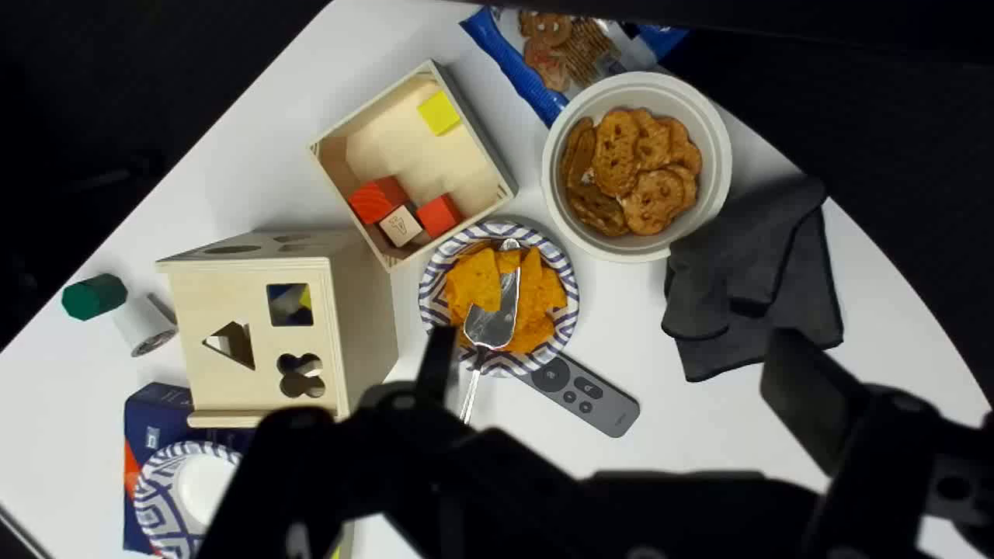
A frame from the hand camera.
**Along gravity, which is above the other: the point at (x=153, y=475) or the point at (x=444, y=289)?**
the point at (x=153, y=475)

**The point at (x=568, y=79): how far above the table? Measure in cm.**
2.0 cm

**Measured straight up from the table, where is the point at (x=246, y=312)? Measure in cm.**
12.8 cm

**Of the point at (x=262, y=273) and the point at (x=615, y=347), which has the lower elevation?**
the point at (x=615, y=347)

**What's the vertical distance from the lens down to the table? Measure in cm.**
53.9 cm

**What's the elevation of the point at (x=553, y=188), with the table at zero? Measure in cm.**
4.9 cm

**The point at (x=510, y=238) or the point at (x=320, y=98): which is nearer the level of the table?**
the point at (x=320, y=98)

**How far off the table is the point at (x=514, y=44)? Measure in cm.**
1.8 cm

